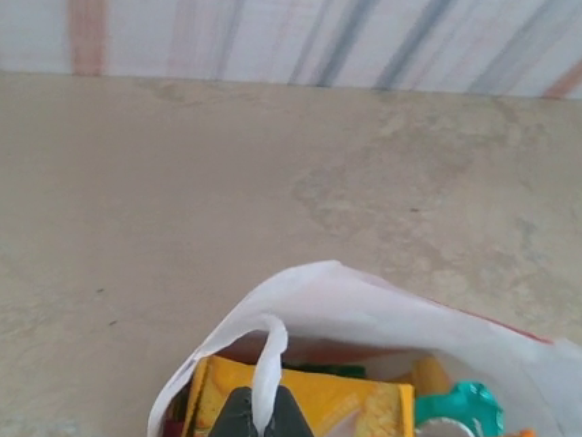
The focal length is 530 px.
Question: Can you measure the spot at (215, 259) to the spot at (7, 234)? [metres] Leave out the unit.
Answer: 0.186

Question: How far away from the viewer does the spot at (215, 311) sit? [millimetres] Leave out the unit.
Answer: 476

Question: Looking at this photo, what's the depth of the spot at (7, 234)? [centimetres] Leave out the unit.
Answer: 44.5

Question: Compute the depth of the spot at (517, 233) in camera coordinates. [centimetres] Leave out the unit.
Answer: 63.5

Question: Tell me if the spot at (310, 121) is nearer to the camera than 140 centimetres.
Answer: yes

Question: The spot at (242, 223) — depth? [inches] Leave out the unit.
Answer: 20.7

